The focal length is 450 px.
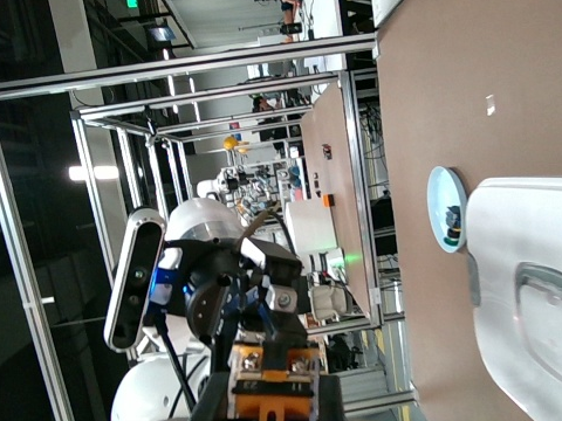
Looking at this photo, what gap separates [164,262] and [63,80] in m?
1.16

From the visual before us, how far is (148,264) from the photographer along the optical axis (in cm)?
35.1

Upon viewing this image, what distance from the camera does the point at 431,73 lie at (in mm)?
968

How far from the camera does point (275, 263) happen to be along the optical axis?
288mm

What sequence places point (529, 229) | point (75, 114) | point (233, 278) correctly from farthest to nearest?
point (75, 114)
point (529, 229)
point (233, 278)

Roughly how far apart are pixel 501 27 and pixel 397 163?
0.68 m

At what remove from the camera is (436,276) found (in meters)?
1.12

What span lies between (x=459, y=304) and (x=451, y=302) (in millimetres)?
51

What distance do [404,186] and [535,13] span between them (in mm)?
736

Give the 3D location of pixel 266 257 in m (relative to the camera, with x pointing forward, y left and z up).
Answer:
(0.291, 0.009, -0.031)

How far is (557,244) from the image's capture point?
340 millimetres

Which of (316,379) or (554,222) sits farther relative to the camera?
(554,222)

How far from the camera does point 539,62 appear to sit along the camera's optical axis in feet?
1.92

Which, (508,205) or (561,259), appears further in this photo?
(508,205)

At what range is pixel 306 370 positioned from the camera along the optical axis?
146 mm

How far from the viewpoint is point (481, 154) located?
2.571ft

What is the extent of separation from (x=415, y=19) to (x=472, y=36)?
0.975 feet

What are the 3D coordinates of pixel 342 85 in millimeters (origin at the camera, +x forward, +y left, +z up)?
(2028, -274, 550)

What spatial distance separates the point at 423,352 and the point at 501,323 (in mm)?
954

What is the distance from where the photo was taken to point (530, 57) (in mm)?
600

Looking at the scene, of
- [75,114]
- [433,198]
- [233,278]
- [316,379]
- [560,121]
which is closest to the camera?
[316,379]

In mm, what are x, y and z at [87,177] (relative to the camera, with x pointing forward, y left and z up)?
(2147, 890, 150)

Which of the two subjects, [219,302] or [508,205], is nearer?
[219,302]
